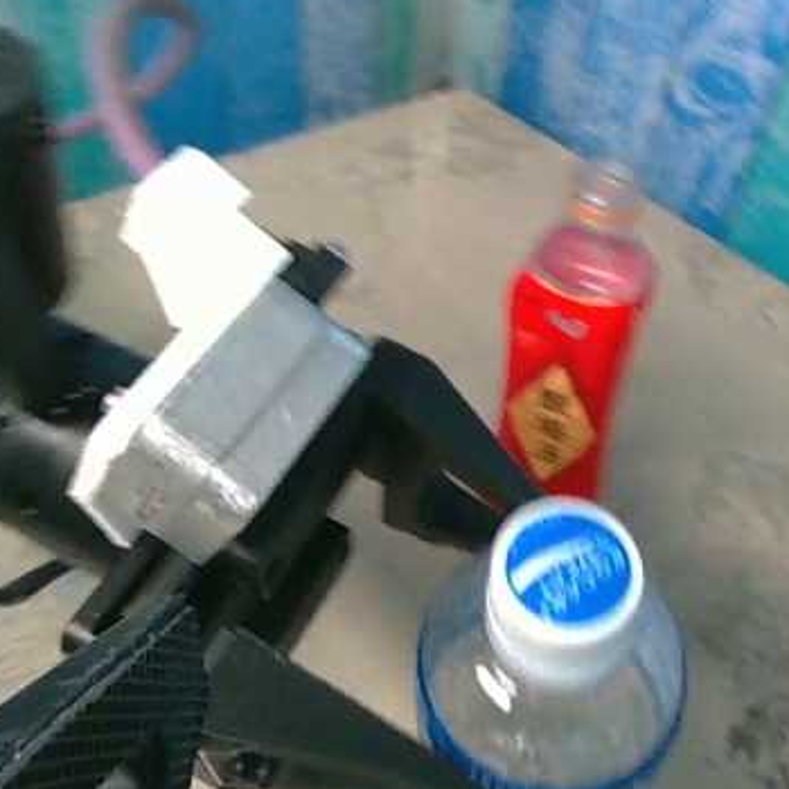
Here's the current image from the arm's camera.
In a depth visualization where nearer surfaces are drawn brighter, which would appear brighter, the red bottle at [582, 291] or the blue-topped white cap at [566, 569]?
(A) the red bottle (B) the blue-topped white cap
B
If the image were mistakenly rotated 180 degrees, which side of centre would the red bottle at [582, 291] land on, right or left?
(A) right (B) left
B
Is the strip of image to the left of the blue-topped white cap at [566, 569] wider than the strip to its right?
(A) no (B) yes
B
